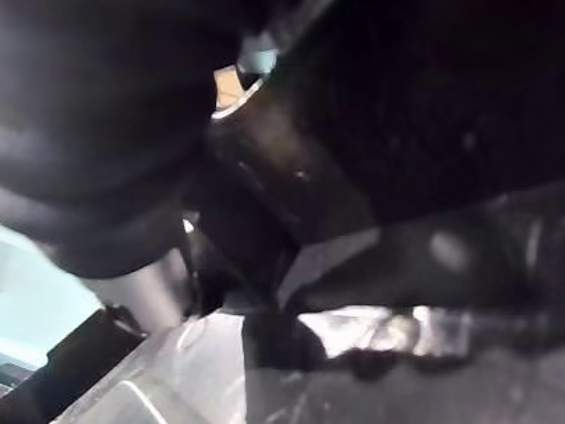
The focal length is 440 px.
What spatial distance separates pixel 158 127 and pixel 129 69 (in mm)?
13

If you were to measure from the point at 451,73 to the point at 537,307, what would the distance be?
1.44 inches

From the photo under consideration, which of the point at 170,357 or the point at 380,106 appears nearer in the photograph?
the point at 380,106

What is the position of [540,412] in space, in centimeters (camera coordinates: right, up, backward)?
(4.0, -3.1, -6.3)

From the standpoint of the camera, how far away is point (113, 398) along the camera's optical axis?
0.301 feet

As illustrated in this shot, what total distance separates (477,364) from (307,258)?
0.06 metres

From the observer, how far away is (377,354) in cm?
8.0

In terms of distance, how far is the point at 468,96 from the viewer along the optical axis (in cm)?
6.8

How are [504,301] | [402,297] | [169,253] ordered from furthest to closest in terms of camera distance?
[169,253] > [402,297] > [504,301]

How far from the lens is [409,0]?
66 mm

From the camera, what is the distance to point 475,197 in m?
0.08

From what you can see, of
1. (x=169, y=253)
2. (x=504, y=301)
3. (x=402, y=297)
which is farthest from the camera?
(x=169, y=253)

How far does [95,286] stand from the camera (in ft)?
0.37

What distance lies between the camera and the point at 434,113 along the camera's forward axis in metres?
0.07

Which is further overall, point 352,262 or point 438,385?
point 352,262

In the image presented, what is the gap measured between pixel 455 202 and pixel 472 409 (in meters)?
0.04

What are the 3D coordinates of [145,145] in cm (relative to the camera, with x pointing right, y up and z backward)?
(-2.6, 1.2, -8.7)

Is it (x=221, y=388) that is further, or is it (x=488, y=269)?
(x=221, y=388)

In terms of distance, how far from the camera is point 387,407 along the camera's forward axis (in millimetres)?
71

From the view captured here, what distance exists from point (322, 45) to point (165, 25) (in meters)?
0.03

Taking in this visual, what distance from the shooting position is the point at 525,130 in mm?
64

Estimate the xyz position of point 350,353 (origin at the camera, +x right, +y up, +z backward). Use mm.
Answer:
(14, -29, -86)

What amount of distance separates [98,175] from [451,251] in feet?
0.24
